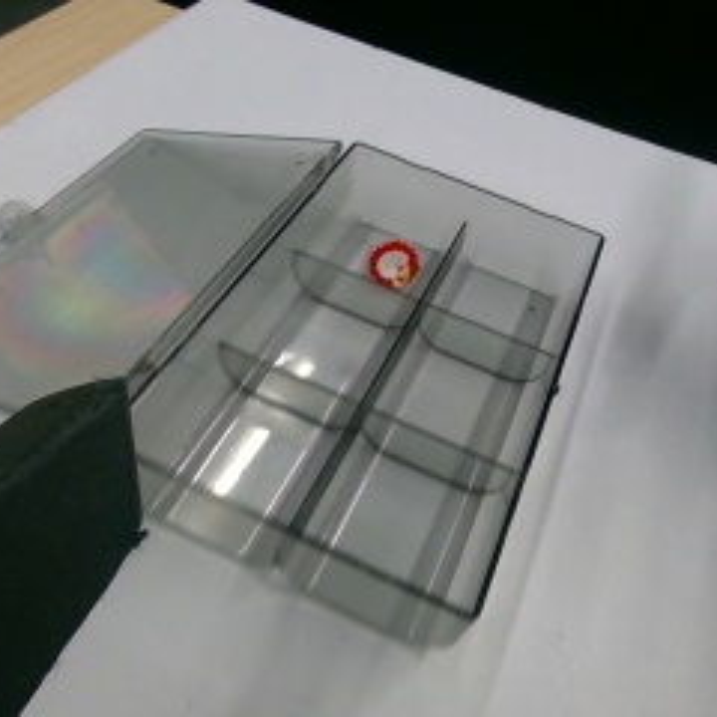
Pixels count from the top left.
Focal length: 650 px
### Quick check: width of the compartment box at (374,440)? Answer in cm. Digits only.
25.1

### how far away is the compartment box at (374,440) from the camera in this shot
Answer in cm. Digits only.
24.9

